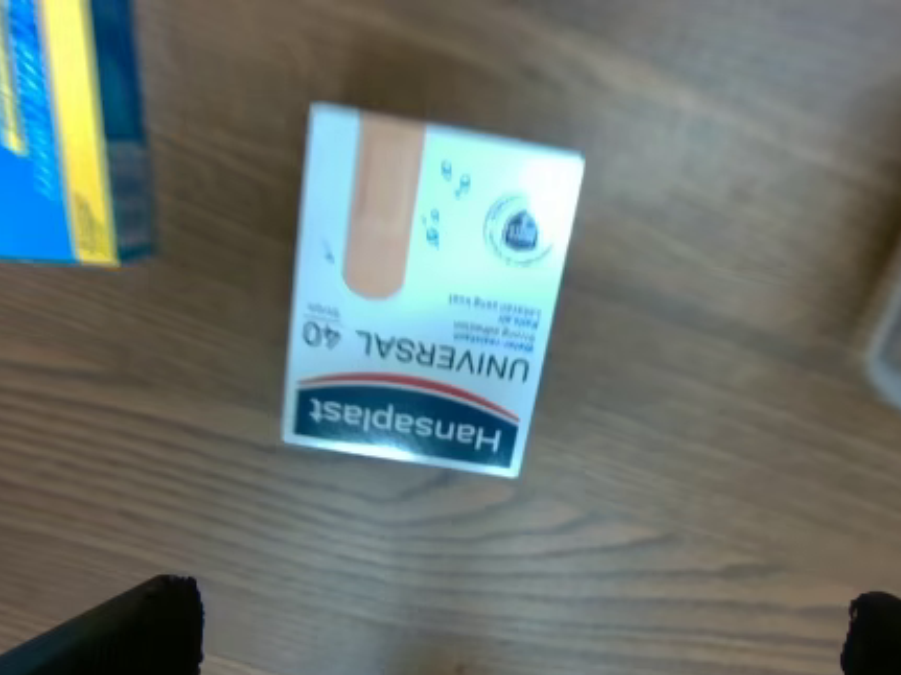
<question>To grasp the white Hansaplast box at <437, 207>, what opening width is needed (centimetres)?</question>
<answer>8.0 centimetres</answer>
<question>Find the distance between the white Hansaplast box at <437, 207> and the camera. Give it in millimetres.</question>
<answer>The depth is 201 millimetres.</answer>
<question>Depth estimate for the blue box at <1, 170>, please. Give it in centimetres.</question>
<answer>The blue box at <1, 170> sits about 20.2 centimetres away.</answer>
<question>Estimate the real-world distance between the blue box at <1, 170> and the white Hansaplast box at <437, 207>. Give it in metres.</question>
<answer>~0.132 metres</answer>
